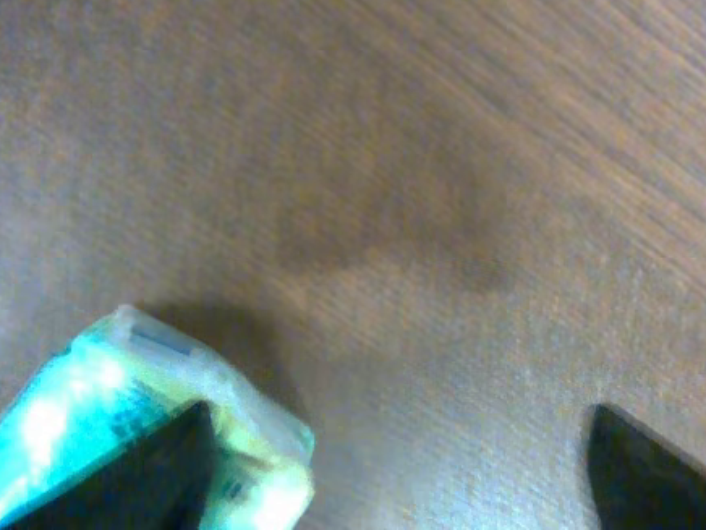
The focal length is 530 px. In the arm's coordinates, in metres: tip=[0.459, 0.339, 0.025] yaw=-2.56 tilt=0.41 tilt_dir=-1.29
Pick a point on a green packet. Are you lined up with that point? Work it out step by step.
Green packet: at (63, 401)
Going straight down, the gripper lands at: (381, 377)
Gap right in the image ~ -0.056 m
Gap up in the image ~ 0.007 m, after correcting for the viewing angle (in raw pixels, the point is below the landing spot)
Image right, in the arm's axes = (cos(yaw), sin(yaw)) = (cos(-2.56), sin(-2.56)) = (-0.836, -0.549)
Image up, in the arm's axes = (-sin(yaw), cos(yaw)) = (0.549, -0.836)
Move = gap right * image right + gap up * image up = -0.056 * (-0.836, -0.549) + 0.007 * (0.549, -0.836) = (0.051, 0.025) m
New position = tip + move = (0.459, 0.339) + (0.051, 0.025) = (0.510, 0.364) m
Distance to move = sqrt(0.051**2 + 0.025**2) = 0.057 m
Lined up (within 0.02 m)? 0.057 >= 0.02, so no
